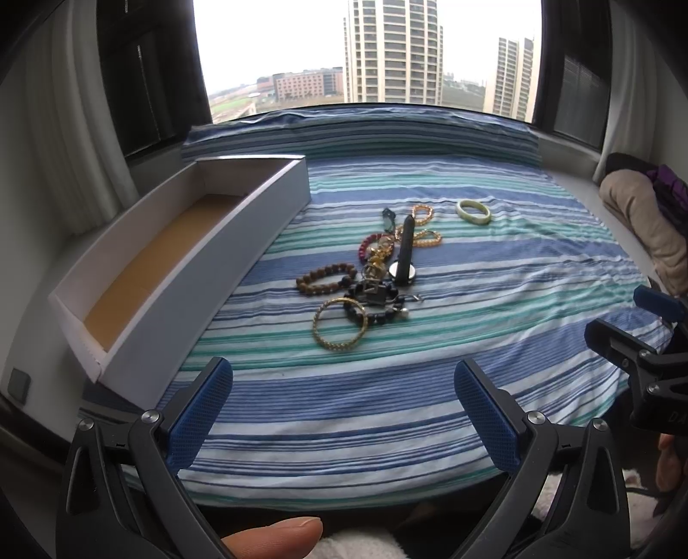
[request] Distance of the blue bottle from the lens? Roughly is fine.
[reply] The camera can't see the blue bottle from here.
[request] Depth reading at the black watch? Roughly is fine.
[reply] It's about 35 cm away.
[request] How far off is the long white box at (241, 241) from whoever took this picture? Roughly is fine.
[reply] It's roughly 35 cm from the lens.
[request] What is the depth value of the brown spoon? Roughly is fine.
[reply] I can't see the brown spoon here.
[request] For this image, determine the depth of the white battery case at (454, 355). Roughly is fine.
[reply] This image doesn't seem to have a white battery case in it.
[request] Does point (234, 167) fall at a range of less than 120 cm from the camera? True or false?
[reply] true
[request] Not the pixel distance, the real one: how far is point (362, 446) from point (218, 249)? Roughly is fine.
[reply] ~28 cm
